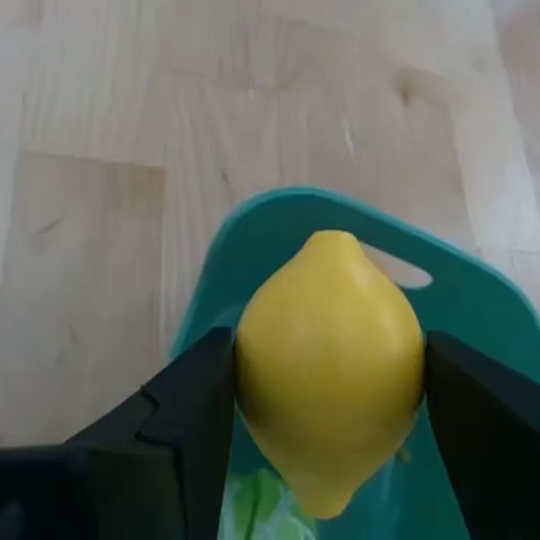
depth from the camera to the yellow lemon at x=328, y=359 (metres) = 0.09
